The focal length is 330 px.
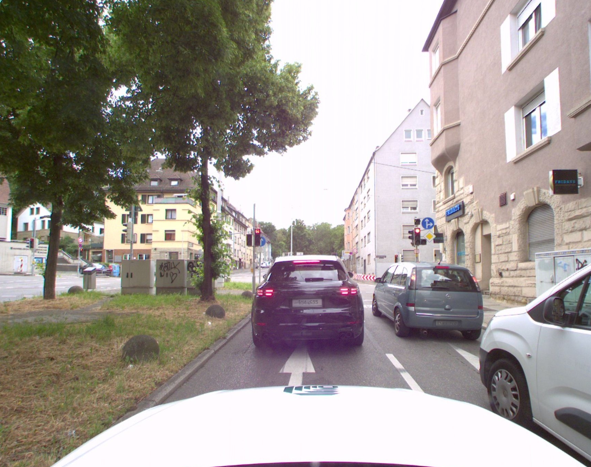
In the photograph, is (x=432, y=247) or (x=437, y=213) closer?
(x=437, y=213)

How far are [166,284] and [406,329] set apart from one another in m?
9.59

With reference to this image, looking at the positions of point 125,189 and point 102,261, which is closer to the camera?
point 125,189

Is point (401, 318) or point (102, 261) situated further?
point (102, 261)

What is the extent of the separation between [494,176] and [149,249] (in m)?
45.4

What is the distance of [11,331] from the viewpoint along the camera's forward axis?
4.92m

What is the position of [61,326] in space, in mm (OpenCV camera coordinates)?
(-3752, 1489, 5399)

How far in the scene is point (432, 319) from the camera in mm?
6279

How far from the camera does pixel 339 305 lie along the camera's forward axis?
5.13 meters

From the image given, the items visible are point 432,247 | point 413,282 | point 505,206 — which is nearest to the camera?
point 413,282

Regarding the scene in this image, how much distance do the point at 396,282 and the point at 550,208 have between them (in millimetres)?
6114

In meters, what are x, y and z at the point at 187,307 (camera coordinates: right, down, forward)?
(-2.89, 1.99, 8.92)

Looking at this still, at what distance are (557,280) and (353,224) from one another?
2077 inches

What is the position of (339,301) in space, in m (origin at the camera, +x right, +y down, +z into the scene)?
(0.71, 1.06, 5.18)

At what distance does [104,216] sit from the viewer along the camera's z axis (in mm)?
10130

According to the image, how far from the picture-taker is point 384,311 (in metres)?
9.60

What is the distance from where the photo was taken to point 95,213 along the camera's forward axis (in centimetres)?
990

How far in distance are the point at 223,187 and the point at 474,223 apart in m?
10.4

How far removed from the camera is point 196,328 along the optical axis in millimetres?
6262

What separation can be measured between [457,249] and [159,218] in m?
42.3

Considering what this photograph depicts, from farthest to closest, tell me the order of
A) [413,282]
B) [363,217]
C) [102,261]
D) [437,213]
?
[102,261] > [363,217] > [437,213] > [413,282]

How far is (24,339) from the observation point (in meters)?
4.60

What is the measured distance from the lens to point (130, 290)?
12.9 metres
